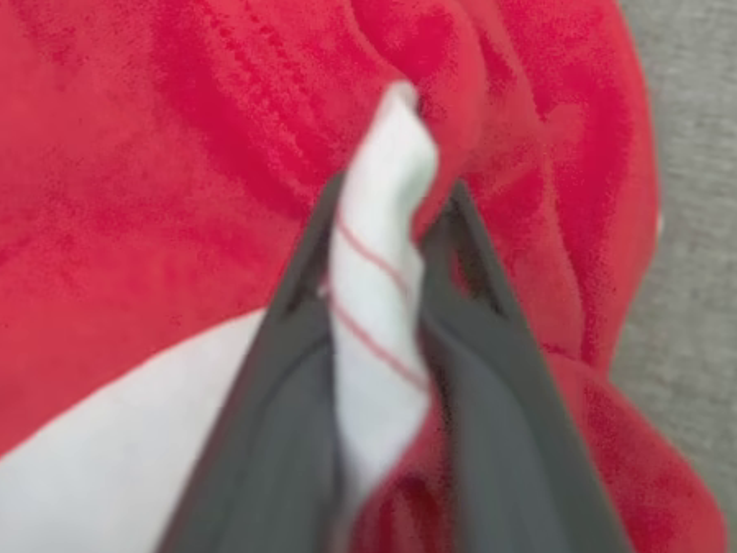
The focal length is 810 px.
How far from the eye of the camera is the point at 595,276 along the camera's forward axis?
115mm

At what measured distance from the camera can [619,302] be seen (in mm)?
119

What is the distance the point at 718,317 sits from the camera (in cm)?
12.2

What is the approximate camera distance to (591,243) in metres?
0.11

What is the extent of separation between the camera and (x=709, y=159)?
0.413 ft

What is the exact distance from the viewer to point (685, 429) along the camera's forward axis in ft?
0.40
